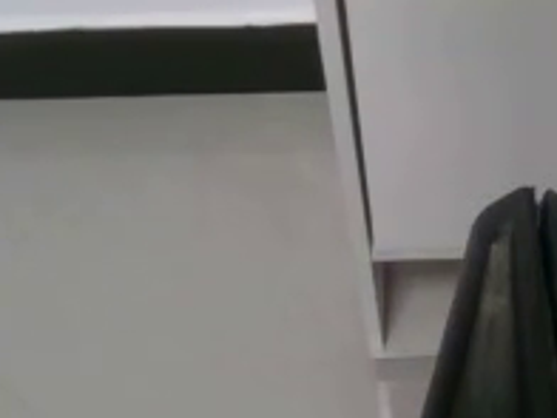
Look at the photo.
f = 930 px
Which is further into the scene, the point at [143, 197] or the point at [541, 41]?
the point at [143, 197]
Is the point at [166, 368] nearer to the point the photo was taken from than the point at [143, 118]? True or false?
true
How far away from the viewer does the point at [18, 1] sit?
59.9 cm
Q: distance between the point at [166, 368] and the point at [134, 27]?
21.4 cm
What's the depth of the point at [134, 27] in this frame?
60.5 cm
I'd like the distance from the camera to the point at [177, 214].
58.8 cm
